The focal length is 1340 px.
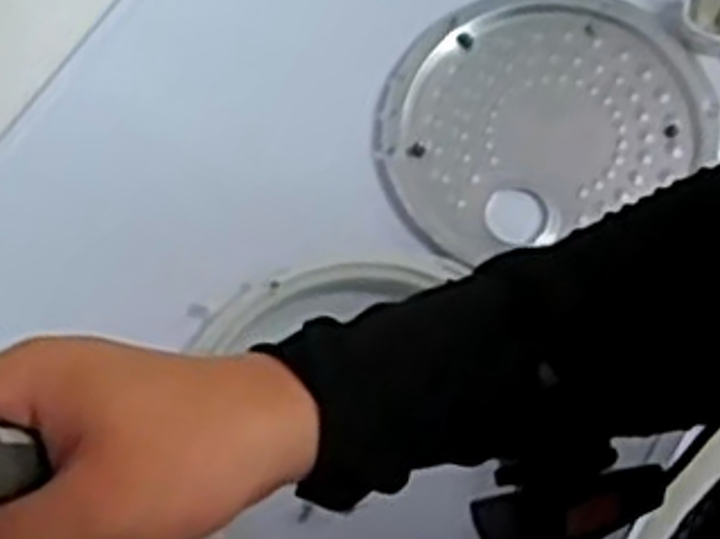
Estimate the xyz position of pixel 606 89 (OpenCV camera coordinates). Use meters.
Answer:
(0.139, -0.102, 0.748)

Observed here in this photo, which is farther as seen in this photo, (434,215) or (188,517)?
(434,215)

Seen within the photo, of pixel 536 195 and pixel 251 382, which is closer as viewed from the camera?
pixel 251 382

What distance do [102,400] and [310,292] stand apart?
0.285 metres

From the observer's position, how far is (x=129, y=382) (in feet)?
1.411

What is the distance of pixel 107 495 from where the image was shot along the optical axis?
409 millimetres

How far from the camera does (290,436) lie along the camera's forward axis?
0.431 m

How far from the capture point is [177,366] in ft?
1.457

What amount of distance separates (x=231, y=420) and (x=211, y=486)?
0.021 metres

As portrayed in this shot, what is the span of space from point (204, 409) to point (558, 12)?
0.429 meters

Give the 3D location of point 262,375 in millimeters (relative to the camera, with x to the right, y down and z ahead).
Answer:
(-32, 35, 444)

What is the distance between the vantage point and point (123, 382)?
430 millimetres

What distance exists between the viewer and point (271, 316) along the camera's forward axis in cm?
69.6

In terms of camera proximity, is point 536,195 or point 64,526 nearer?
point 64,526

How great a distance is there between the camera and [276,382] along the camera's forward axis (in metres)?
0.441

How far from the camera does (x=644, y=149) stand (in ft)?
2.405

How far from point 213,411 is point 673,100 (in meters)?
0.411

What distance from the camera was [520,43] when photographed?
0.767 metres

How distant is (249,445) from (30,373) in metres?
0.073

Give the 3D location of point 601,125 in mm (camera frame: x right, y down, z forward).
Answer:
(136, -81, 744)

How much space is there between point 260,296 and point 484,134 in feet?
0.518
